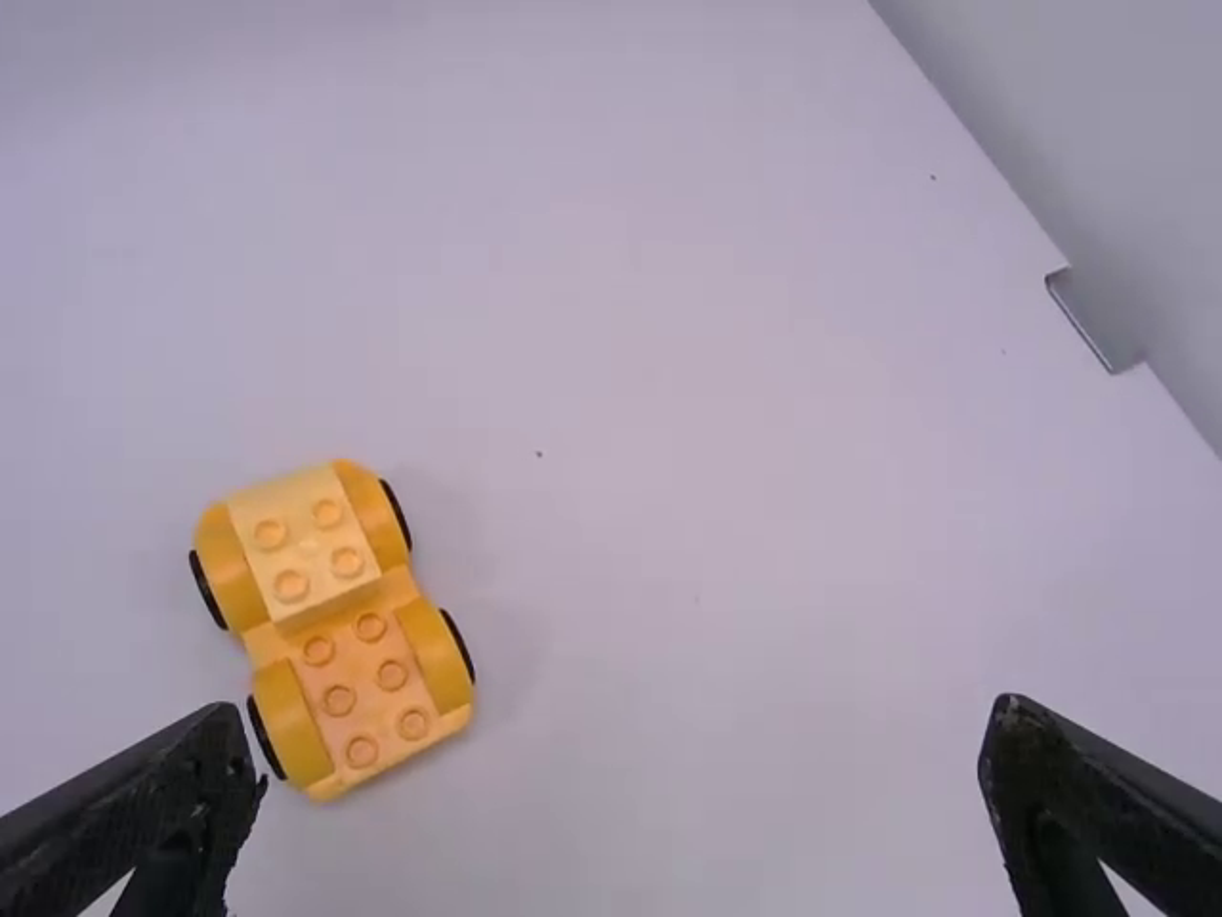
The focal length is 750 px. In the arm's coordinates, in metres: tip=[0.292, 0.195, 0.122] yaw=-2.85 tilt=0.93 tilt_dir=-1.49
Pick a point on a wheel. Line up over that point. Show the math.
Wheel: at (197, 572)
Spot straight below the gripper: (482, 792)
Offset right in the image ≈ -0.089 m
Offset up in the image ≈ 0.057 m
Image right, in the arm's axes = (cos(yaw), sin(yaw)) = (cos(-2.85), sin(-2.85)) = (-0.958, -0.287)
Image up, in the arm's axes = (-sin(yaw), cos(yaw)) = (0.287, -0.958)
Move = offset right × image right + offset up × image up = -0.089 × (-0.958, -0.287) + 0.057 × (0.287, -0.958) = (0.102, -0.029) m
Goal = tip + move = (0.292, 0.195) + (0.102, -0.029) = (0.394, 0.166) m
Distance to move = √(0.102² + (-0.029)²) = 0.106 m
Lined up before the move (within 0.02 m)? 0.106 ≥ 0.02, so no
